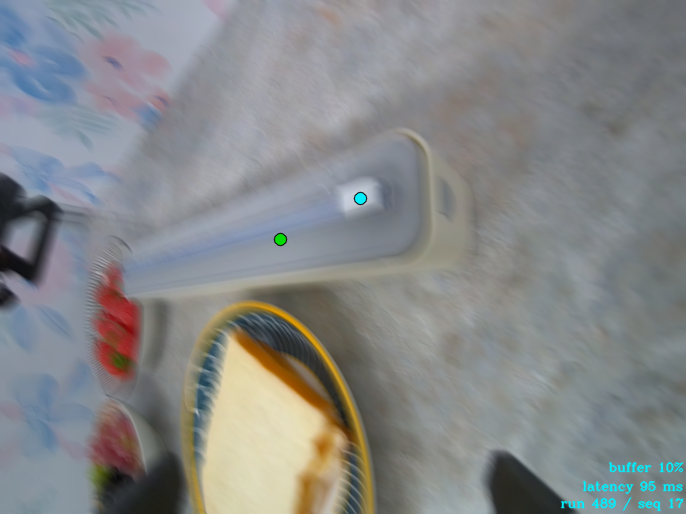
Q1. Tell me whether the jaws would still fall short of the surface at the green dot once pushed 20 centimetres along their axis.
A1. no

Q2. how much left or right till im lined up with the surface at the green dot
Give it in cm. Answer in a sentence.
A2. I'd say 3.9 centimetres left.

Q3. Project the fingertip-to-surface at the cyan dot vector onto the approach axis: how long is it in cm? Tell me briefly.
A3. 8.2 centimetres from the fingertips.

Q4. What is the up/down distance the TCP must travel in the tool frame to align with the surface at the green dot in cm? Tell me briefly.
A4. 2.6 centimetres up in the tool frame.

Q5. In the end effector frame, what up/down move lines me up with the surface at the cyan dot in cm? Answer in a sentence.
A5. Shift 5.7 centimetres up to line up.

